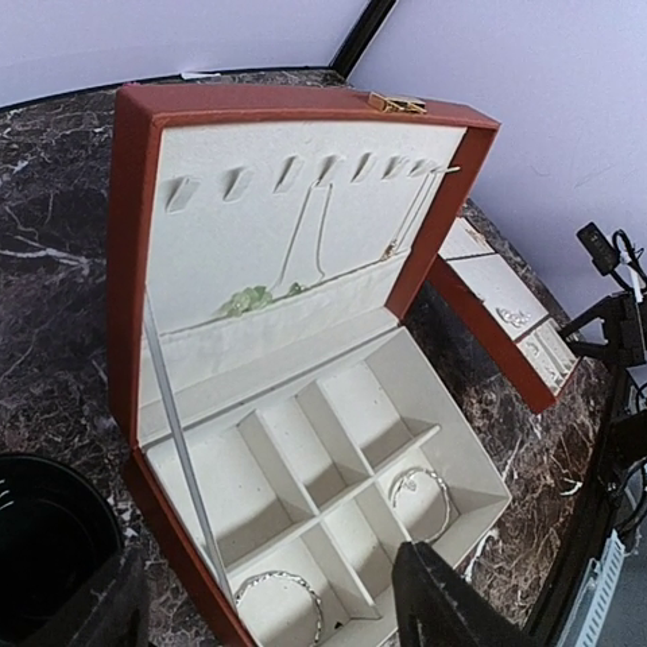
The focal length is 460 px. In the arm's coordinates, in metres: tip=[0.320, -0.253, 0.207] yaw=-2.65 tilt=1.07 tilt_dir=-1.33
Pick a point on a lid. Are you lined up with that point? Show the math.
Lid: at (278, 214)
Where the gripper would land if lowered vertically: (141, 586)
Offset right in the image ~ 0.019 m
Offset up in the image ~ 0.150 m
Image right, in the arm's axes = (cos(yaw), sin(yaw)) = (cos(-2.65), sin(-2.65)) = (-0.882, -0.472)
Image up, in the arm's axes = (-sin(yaw), cos(yaw)) = (0.472, -0.882)
Move = offset right * image right + offset up * image up = 0.019 * (-0.882, -0.472) + 0.150 * (0.472, -0.882) = (0.054, -0.141) m
New position = tip + move = (0.320, -0.253) + (0.054, -0.141) = (0.374, -0.394) m
Length of the move = sqrt(0.054**2 + (-0.141)**2) = 0.151 m
Lined up (within 0.02 m)? 0.151 >= 0.02, so no
